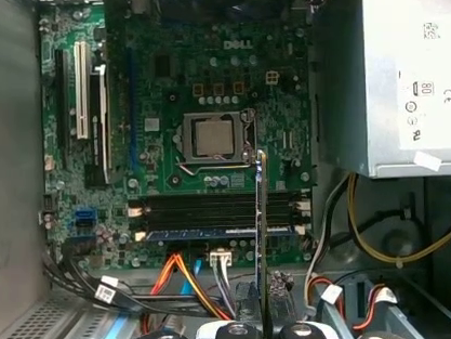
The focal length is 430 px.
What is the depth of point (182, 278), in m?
0.367
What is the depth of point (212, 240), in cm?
38.1
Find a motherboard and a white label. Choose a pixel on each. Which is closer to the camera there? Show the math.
Motherboard: at (162, 113), depth ≈ 39.1 cm
White label: at (434, 96), depth ≈ 25.1 cm
Compare the depths: 25.1 < 39.1
Closer: white label
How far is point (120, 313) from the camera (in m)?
0.338
